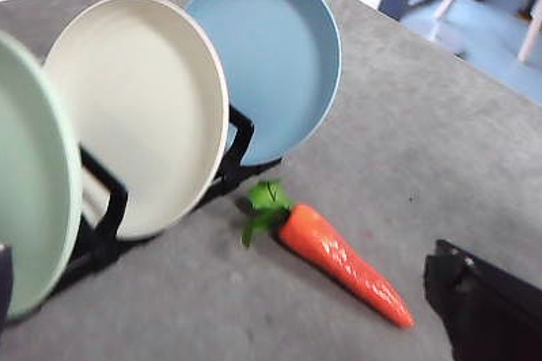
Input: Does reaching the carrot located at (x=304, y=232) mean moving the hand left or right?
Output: Right, as far as I can tell.
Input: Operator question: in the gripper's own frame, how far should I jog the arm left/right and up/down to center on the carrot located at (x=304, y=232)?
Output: Move the gripper 73 millimeters to the right and 201 millimeters down.
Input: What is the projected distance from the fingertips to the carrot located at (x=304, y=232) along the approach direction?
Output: Approx. 374 millimeters.
